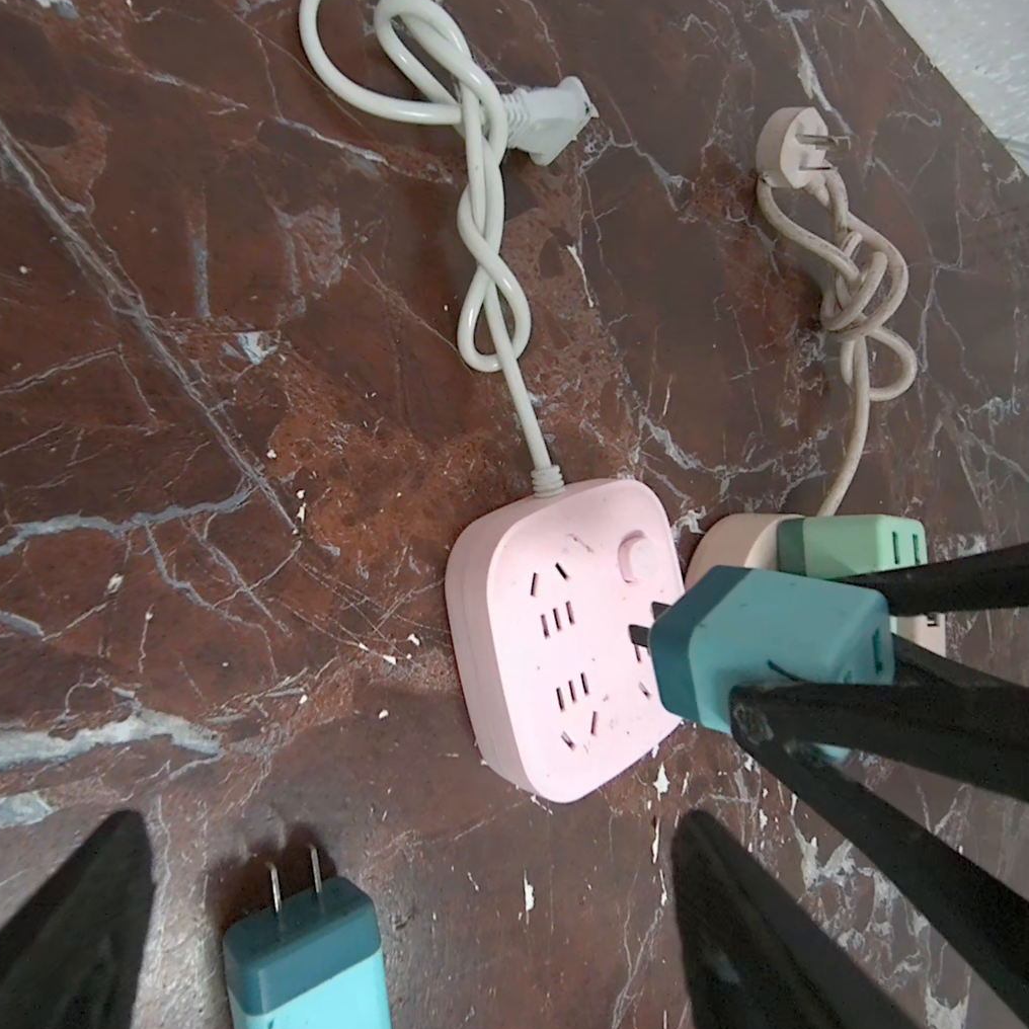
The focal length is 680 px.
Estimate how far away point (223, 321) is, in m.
0.215
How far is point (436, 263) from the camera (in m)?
0.259
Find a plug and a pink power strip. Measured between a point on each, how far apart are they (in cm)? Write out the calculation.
Plug: at (553, 114), depth ≈ 25.7 cm
Pink power strip: at (559, 570), depth ≈ 24.1 cm
Difference across the image ≈ 15.8 cm
Depth difference = 25.7 - 24.1 = 1.6 cm
Straight-line distance = sqrt(difference across the image^2 + depth difference^2) = sqrt(15.8^2 + 1.6^2) = 15.9 cm
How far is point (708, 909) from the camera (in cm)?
8.2
